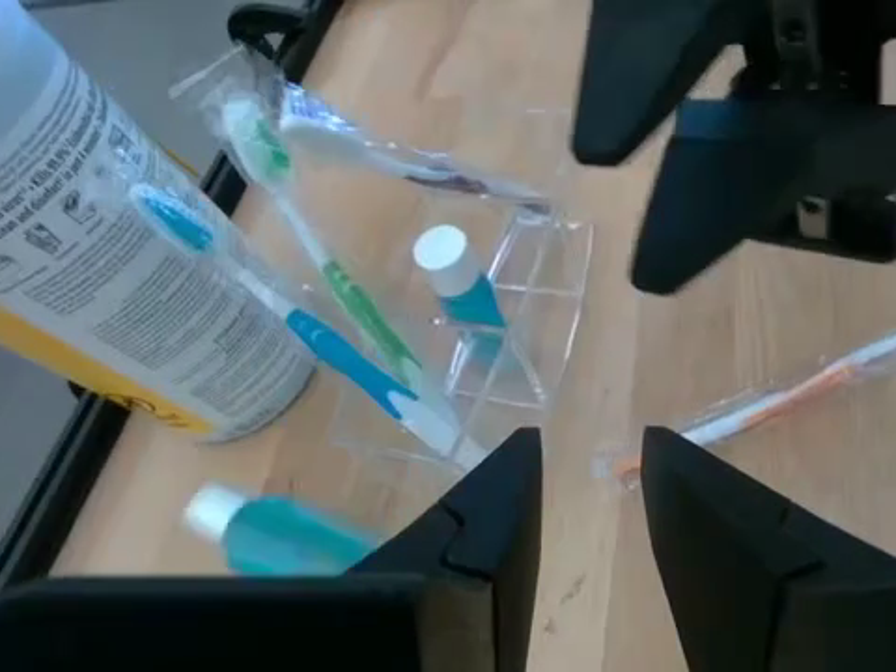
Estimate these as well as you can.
The small blue white-capped tube: how wide?
Approx. 0.8 inches.
What's your best estimate of how long the small blue white-capped tube is?
Approx. 1.9 inches.
Estimate the camera's range to the small blue white-capped tube.
Approx. 9.4 inches.
